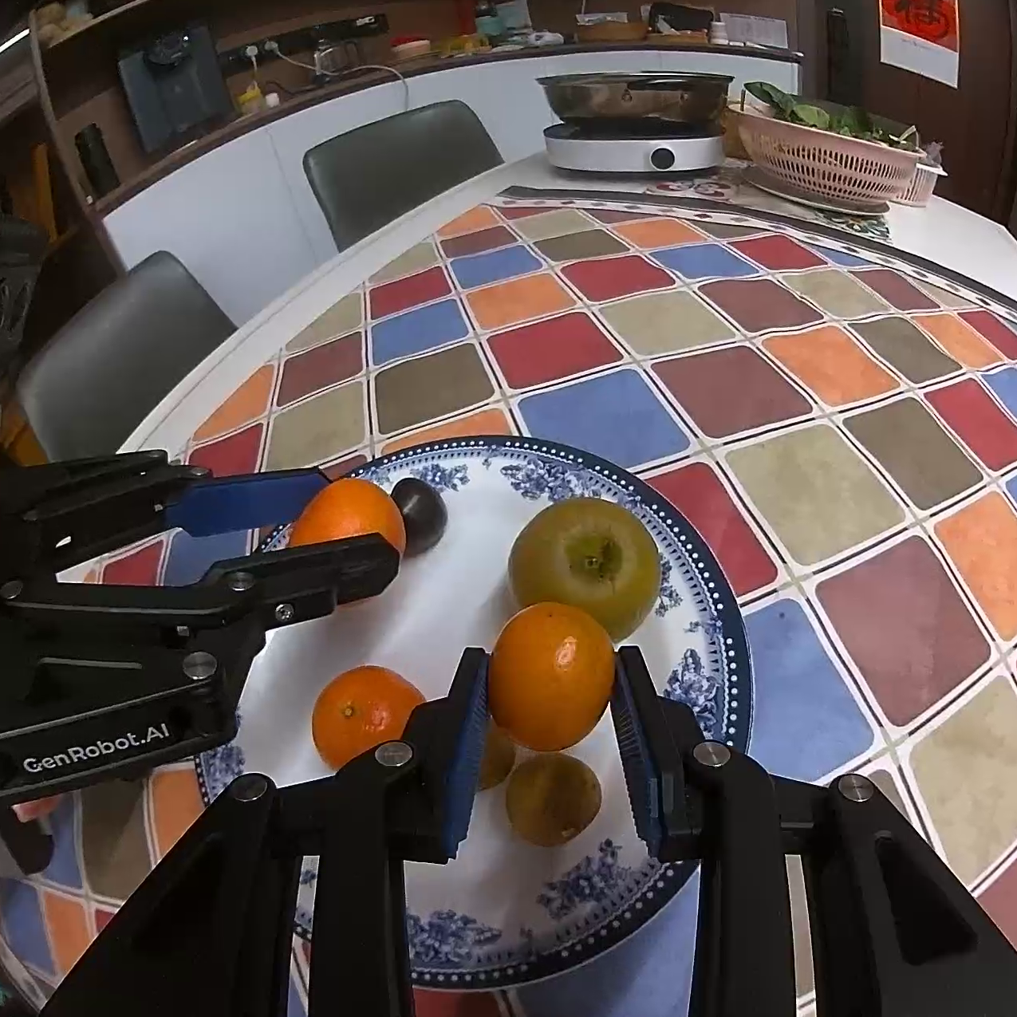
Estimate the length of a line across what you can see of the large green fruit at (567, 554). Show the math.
True span ≈ 4.6 cm
Edge pixels: (518, 536), (658, 589)
Span in the image = √((658 - 518)² + (589 - 536)²) = 150 px
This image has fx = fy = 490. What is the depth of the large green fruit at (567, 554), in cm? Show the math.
Distance = focal length × true span / span in the image = 490 × 4.6 / 150 = 15.0 cm
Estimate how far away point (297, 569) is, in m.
0.109
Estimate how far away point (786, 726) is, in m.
0.144
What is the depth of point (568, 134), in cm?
48.3
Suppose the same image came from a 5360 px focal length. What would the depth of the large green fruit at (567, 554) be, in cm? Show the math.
Distance = focal length × true span / span in the image = 5360 × 4.6 / 150 = 164.4 cm
